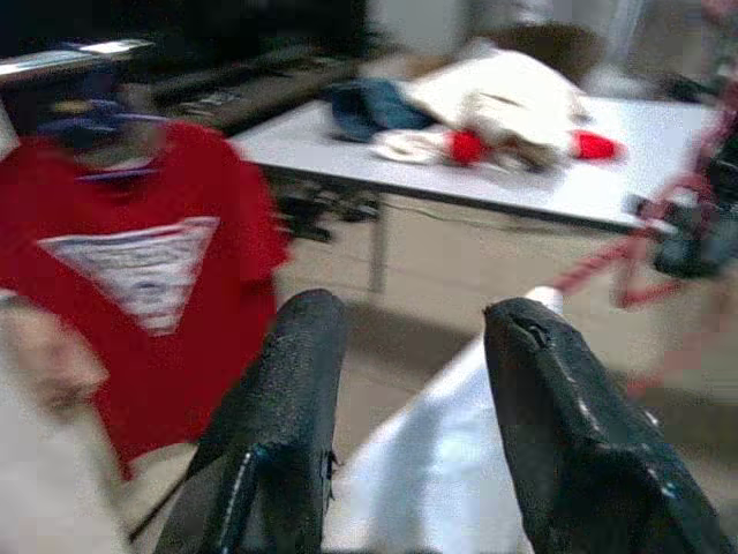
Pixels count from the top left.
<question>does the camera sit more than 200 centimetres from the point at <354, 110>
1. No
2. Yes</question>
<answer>1</answer>
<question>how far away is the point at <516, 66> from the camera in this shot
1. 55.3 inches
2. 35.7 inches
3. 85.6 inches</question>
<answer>2</answer>
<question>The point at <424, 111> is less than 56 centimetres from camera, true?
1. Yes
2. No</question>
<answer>2</answer>
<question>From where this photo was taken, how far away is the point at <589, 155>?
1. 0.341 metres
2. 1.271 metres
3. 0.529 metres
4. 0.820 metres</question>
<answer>4</answer>
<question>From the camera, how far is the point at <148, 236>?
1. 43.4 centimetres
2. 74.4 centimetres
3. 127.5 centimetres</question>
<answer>2</answer>
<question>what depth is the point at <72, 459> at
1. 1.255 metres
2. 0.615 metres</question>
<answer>2</answer>
